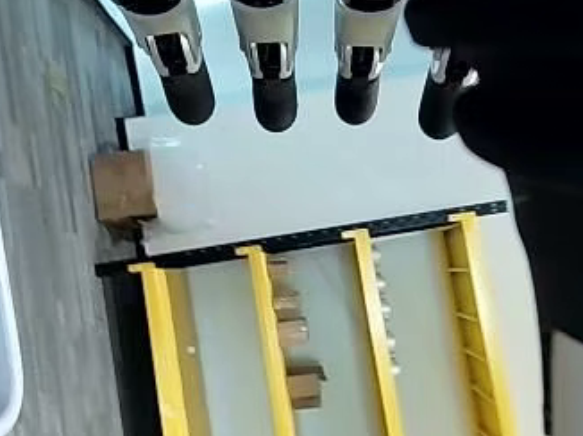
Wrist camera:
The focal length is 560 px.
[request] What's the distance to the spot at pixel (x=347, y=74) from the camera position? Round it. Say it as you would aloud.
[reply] Eight inches.
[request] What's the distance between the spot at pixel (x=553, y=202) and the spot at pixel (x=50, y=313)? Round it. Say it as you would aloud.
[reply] Forty-six inches.
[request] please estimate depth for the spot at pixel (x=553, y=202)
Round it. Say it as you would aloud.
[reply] Three inches.
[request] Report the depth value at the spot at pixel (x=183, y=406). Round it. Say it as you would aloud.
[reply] Fifty-two inches.
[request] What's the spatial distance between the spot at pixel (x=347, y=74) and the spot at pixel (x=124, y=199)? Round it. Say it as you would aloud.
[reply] Forty-nine inches.
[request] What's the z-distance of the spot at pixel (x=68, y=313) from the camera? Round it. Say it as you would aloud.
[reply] Forty-six inches.
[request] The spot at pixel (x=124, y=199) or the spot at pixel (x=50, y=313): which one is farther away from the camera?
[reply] The spot at pixel (x=124, y=199).
